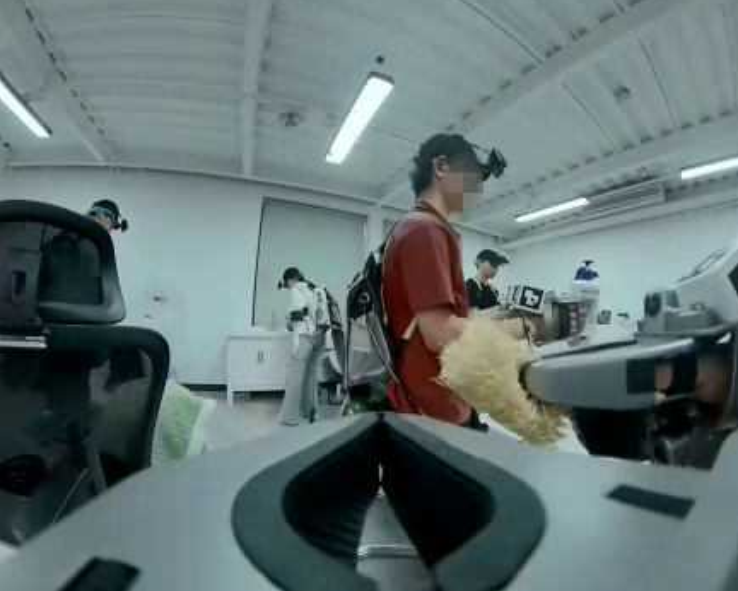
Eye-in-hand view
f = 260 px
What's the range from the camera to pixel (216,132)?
226cm from the camera.
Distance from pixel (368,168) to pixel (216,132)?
Roughly 185cm.
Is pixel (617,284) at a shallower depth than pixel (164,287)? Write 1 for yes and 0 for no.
0
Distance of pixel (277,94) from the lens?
It's 184cm away.
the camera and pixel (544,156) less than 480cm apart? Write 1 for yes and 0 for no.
1
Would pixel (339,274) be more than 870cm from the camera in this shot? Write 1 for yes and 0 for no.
0
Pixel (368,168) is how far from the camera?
It's about 309cm away.
